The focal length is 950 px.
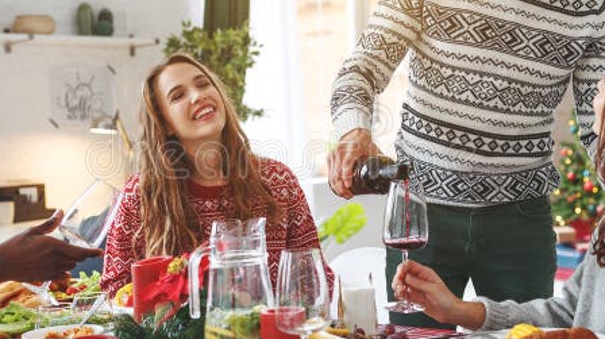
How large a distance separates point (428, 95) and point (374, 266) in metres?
1.50

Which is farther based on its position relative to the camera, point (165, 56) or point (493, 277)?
point (165, 56)

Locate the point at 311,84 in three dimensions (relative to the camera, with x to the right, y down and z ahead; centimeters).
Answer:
(5, -53, 591)

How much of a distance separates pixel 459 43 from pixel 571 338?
3.21 ft

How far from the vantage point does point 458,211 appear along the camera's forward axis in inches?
88.6

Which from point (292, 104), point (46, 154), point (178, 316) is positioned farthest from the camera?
point (292, 104)

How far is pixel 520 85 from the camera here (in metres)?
2.25

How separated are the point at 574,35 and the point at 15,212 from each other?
2717 mm

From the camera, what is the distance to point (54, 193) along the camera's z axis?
449cm

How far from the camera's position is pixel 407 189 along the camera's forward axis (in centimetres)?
166

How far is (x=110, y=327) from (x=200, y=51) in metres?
2.89

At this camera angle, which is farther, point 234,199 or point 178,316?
point 234,199

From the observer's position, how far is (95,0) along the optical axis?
15.3 ft

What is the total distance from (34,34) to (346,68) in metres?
2.37

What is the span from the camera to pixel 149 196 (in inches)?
92.0

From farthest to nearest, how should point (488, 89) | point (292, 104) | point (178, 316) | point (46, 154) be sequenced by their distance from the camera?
point (292, 104), point (46, 154), point (488, 89), point (178, 316)

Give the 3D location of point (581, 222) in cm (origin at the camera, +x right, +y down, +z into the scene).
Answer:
(202, 38, 689)

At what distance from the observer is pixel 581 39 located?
229cm

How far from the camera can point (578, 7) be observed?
229cm

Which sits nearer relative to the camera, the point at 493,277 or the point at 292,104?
the point at 493,277

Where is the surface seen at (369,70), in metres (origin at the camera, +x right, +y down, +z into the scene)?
(0.16, -0.24, 2.26)

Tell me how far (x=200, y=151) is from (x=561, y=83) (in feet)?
3.04

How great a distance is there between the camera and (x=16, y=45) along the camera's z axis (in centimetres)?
432
